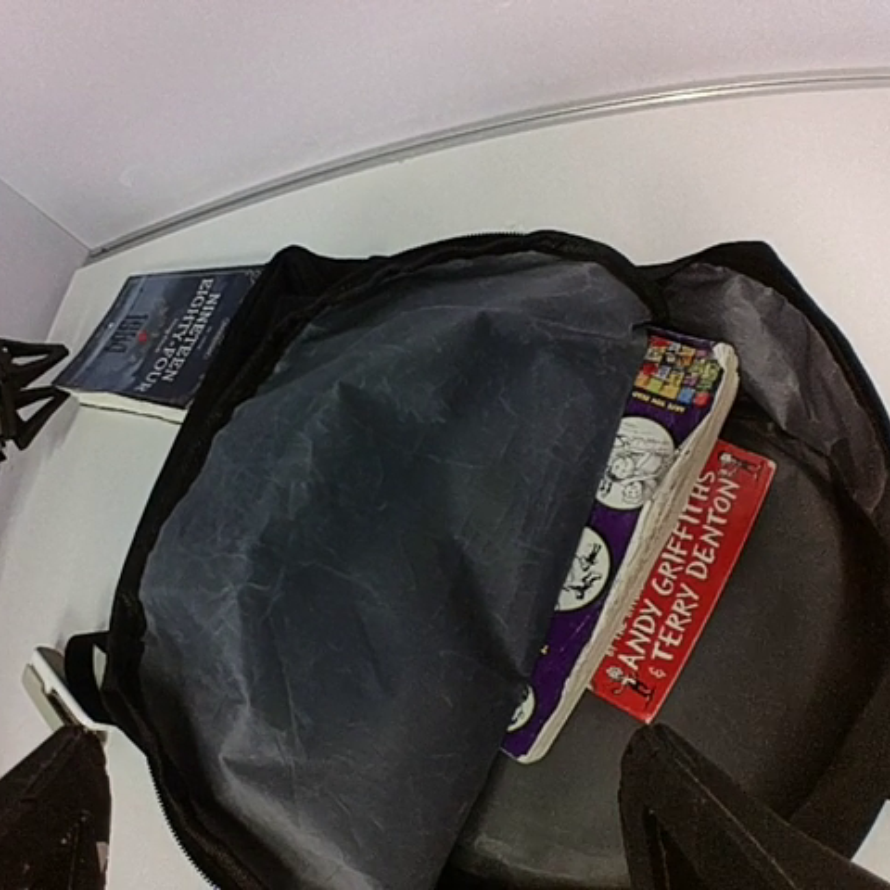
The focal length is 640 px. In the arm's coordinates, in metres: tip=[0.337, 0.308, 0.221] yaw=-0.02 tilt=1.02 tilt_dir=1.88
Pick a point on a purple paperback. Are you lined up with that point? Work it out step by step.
Purple paperback: pixel (633, 538)
Going straight down, the gripper lands at: (598, 745)
Error right in the image ~ 0.029 m
Error up in the image ~ 0.081 m
Image right, in the arm's axes = (cos(yaw), sin(yaw)) = (cos(-0.02), sin(-0.02)) = (1.000, -0.020)
Image up, in the arm's axes = (-sin(yaw), cos(yaw)) = (0.020, 1.000)
Move = error right * image right + error up * image up = 0.029 * (1.000, -0.020) + 0.081 * (0.020, 1.000) = (0.031, 0.080) m
Goal = tip + move = (0.337, 0.308) + (0.031, 0.080) = (0.368, 0.388) m
Distance to move = sqrt(0.031**2 + 0.080**2) = 0.086 m
Lined up (within 0.02 m)? 0.086 >= 0.02, so no
